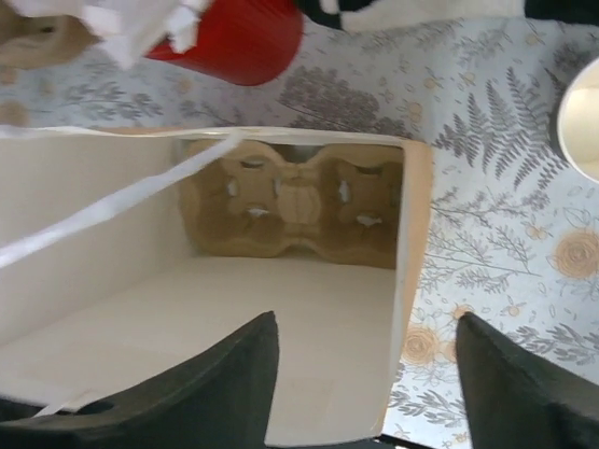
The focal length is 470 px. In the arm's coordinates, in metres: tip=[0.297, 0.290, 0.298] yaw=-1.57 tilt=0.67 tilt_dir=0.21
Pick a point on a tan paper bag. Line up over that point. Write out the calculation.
Tan paper bag: at (54, 328)
Spot straight below the gripper: (421, 214)
Offset right in the picture ≈ -0.195 m
Offset up in the picture ≈ -0.043 m
Picture right, in the arm's axes = (cos(yaw), sin(yaw)) = (cos(-1.57), sin(-1.57)) = (0.001, -1.000)
Picture up, in the arm's axes = (-sin(yaw), cos(yaw)) = (1.000, 0.001)
Move = offset right × picture right + offset up × picture up = -0.195 × (0.001, -1.000) + (-0.043) × (1.000, 0.001) = (-0.043, 0.195) m
Goal = tip + move = (0.297, 0.290) + (-0.043, 0.195) = (0.254, 0.485) m
Length of the move = √((-0.043)² + 0.195²) = 0.200 m
Already lined up (within 0.02 m)? 0.200 ≥ 0.02, so no
